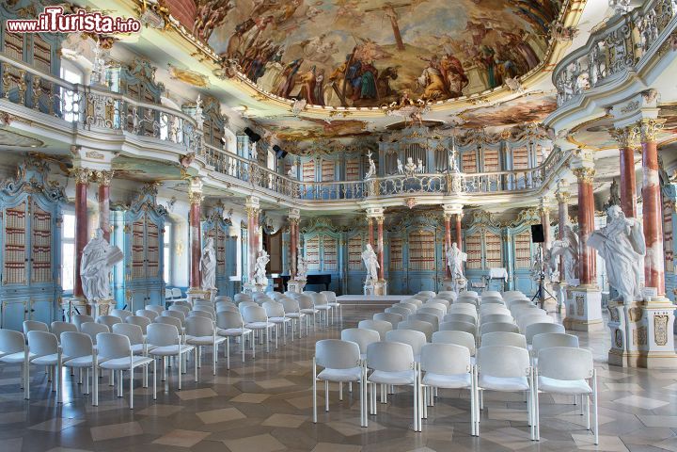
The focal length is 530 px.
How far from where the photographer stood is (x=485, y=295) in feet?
50.3

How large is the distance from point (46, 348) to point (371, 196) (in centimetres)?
1932

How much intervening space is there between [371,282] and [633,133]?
16286 millimetres

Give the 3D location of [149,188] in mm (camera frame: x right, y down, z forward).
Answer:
(-6659, -1305, 18656)

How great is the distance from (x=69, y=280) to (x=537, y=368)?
14.3 metres

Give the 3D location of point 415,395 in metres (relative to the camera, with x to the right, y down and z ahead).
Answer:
(0.89, 1.95, 6.14)

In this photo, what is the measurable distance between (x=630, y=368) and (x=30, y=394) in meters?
10.0

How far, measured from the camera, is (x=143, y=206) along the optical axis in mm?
18406

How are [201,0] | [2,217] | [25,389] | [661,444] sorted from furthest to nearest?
[201,0], [2,217], [25,389], [661,444]

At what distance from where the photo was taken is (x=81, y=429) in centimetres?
621

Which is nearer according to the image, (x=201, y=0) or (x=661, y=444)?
(x=661, y=444)

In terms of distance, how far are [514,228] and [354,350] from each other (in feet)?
74.0

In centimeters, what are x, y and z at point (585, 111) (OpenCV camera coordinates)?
(478, -221, 1027)

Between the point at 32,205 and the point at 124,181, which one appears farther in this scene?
the point at 124,181

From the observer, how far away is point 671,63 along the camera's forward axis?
7.94 meters

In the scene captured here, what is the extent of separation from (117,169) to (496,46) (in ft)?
49.8

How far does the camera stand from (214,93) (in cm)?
2089

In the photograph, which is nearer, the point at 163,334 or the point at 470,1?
the point at 163,334

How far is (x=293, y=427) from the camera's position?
629cm

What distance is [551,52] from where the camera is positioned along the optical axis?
57.8ft

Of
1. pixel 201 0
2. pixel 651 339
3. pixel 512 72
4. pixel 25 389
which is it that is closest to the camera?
pixel 25 389

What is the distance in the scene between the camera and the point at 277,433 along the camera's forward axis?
607 cm

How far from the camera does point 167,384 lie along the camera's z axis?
27.6ft
